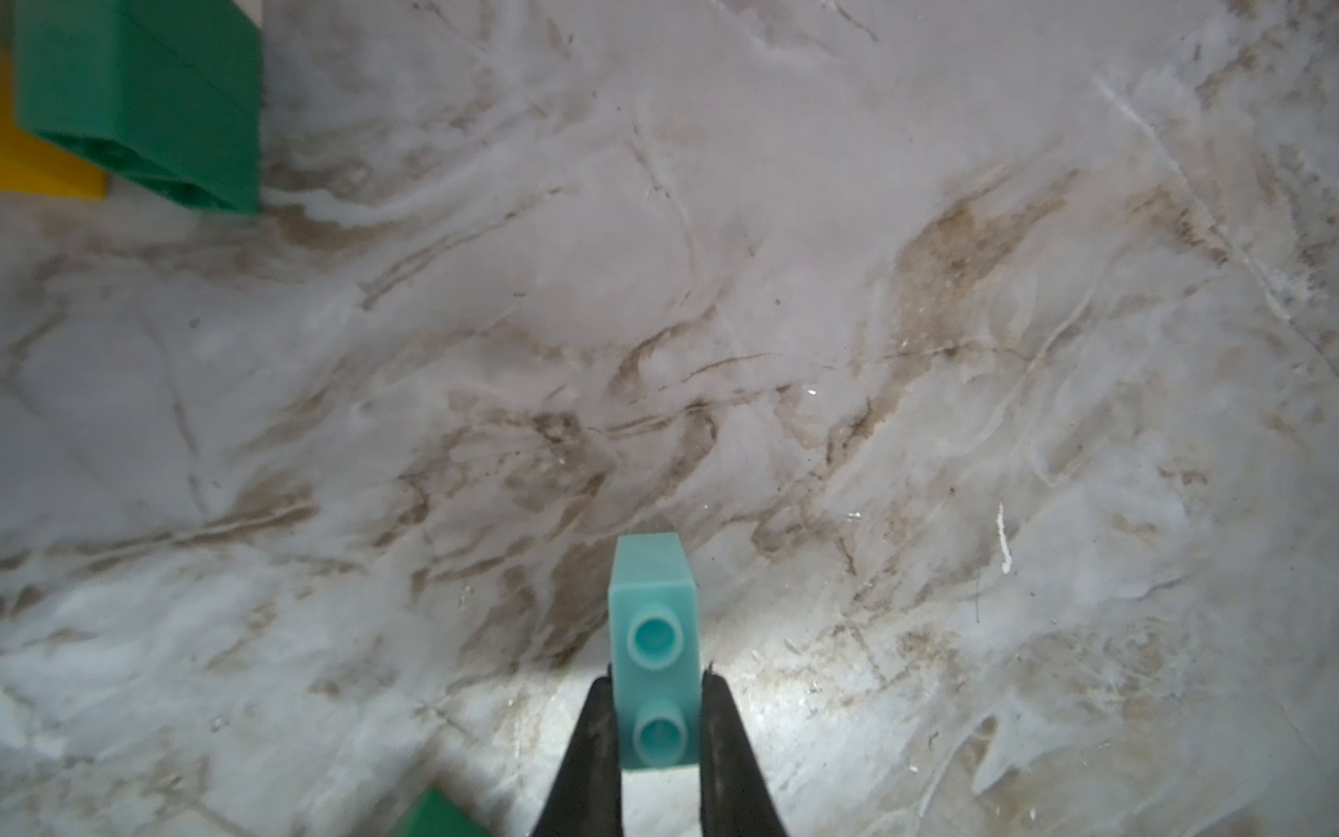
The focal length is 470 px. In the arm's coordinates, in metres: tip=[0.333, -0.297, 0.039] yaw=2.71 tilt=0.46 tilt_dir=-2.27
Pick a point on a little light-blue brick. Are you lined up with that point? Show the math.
Little light-blue brick: pixel (655, 602)
Where the gripper would land: (662, 701)
Error right in the image ≈ -0.003 m
Error up in the image ≈ 0.023 m
Image right, in the arm's axes = (cos(yaw), sin(yaw)) = (cos(2.71), sin(2.71)) = (-0.908, 0.418)
Image up, in the arm's axes = (-sin(yaw), cos(yaw)) = (-0.418, -0.908)
Move = error right * image right + error up * image up = -0.003 * (-0.908, 0.418) + 0.023 * (-0.418, -0.908) = (-0.007, -0.022) m
New position = tip + move = (0.333, -0.297) + (-0.007, -0.022) = (0.326, -0.319) m
Distance to move = sqrt((-0.007)^2 + (-0.022)^2) = 0.023 m
Lined up (within 0.02 m)? 0.023 >= 0.02, so no
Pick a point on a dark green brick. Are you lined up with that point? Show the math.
Dark green brick: pixel (146, 94)
Where the gripper would land: (662, 701)
Error right in the image ≈ -0.090 m
Error up in the image ≈ 0.108 m
Image right, in the arm's axes = (cos(yaw), sin(yaw)) = (cos(2.71), sin(2.71)) = (-0.908, 0.418)
Image up, in the arm's axes = (-sin(yaw), cos(yaw)) = (-0.418, -0.908)
Move = error right * image right + error up * image up = -0.090 * (-0.908, 0.418) + 0.108 * (-0.418, -0.908) = (0.037, -0.136) m
New position = tip + move = (0.333, -0.297) + (0.037, -0.136) = (0.370, -0.433) m
Distance to move = sqrt(0.037^2 + (-0.136)^2) = 0.141 m
Lined up (within 0.02 m)? 0.141 >= 0.02, so no
